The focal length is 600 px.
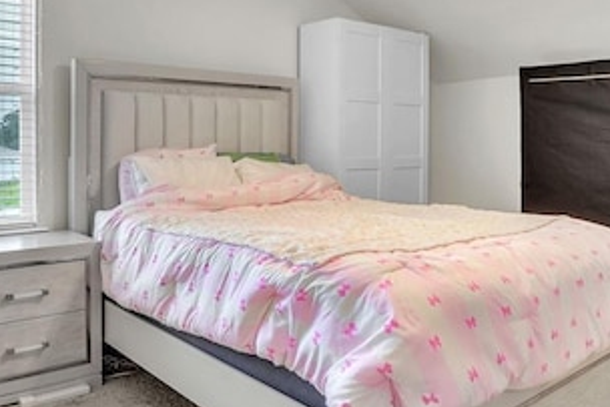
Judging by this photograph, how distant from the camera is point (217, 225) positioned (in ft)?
8.05

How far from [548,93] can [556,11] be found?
68 cm

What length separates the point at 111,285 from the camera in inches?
108

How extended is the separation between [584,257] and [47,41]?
106 inches

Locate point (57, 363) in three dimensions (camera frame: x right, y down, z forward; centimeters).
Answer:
(-112, 72, 268)

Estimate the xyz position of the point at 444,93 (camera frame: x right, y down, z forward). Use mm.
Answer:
(1134, -935, 5143)

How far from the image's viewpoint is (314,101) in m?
4.23

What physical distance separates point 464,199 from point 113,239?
3217 millimetres

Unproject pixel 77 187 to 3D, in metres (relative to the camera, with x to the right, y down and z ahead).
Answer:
(-1.21, -0.09, 3.09)

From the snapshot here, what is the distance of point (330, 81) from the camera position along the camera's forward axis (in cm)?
414

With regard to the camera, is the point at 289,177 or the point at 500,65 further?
the point at 500,65

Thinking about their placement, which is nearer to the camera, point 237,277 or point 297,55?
point 237,277

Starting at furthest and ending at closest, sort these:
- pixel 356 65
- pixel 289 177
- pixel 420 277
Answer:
pixel 356 65
pixel 289 177
pixel 420 277

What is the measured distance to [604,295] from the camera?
87.9 inches

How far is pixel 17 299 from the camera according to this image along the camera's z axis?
2.55 metres

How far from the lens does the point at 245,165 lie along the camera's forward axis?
3.49 metres

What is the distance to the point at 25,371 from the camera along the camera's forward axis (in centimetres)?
259

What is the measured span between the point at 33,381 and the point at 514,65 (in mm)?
3828

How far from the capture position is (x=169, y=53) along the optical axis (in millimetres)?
3570

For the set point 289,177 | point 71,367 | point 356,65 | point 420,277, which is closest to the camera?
point 420,277

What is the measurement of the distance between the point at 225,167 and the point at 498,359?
1.98 meters

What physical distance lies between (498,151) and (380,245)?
3148 mm

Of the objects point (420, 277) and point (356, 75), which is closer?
point (420, 277)
